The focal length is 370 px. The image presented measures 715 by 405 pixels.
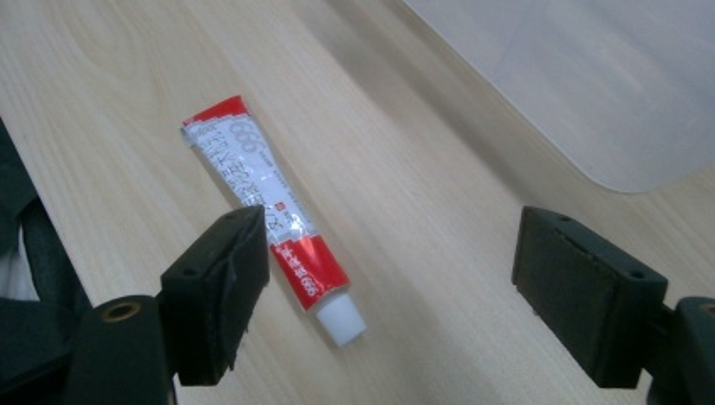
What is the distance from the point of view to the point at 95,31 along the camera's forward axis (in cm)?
20.3

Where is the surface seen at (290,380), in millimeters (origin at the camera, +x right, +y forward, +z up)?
(-26, 141, -69)

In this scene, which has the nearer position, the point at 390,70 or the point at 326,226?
the point at 326,226

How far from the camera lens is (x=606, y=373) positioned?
69 millimetres

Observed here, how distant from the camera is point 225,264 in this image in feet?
0.234

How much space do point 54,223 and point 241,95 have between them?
0.103 meters

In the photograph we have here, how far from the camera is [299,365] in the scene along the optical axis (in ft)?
0.471

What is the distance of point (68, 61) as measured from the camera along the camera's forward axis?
196 millimetres

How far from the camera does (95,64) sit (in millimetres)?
195

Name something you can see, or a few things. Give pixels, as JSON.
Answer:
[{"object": "tube", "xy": [272, 221]}]

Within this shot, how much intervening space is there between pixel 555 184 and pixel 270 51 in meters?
0.163

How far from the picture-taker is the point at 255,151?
0.165 metres

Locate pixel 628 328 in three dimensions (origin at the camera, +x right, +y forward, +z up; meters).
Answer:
(0.049, 0.066, -0.023)

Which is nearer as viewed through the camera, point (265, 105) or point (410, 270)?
point (410, 270)

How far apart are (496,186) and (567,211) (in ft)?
0.113

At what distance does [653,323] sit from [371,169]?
0.125 metres

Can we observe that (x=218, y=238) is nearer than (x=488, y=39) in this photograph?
Yes

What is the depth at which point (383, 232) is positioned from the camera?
0.539ft
